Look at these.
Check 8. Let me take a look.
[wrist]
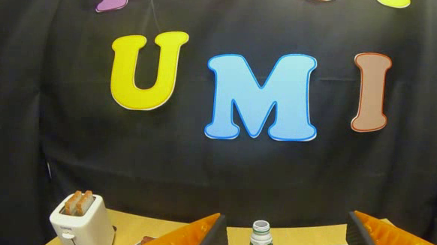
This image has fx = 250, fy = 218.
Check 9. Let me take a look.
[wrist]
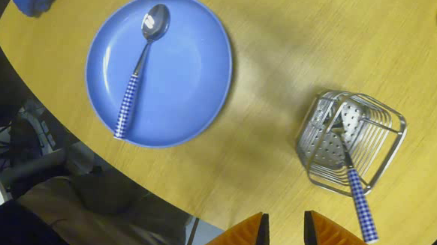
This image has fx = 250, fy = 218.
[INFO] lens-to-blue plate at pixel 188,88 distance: 30.7 centimetres
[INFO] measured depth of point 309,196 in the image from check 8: 75.2 centimetres
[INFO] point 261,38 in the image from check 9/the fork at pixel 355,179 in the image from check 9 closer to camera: The fork at pixel 355,179 in the image from check 9
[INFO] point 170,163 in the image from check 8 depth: 83.4 centimetres
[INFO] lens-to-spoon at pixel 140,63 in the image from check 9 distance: 30.5 centimetres
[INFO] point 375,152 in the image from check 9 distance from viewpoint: 28.4 centimetres
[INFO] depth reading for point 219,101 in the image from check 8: 79.1 centimetres
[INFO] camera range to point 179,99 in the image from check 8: 81.8 centimetres
